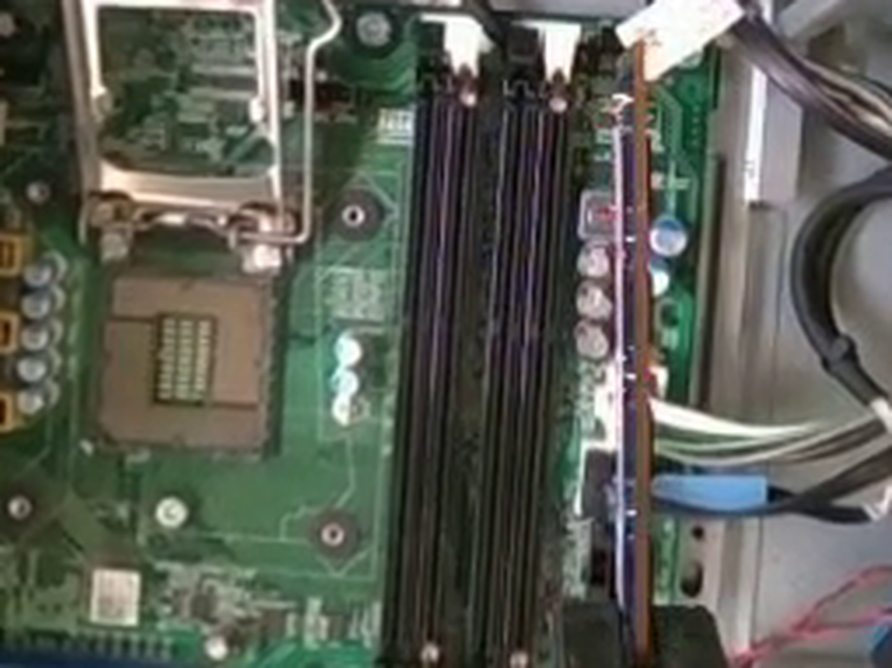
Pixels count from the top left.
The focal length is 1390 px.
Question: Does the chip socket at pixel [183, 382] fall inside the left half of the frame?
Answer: yes

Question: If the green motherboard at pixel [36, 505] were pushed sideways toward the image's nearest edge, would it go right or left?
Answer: left

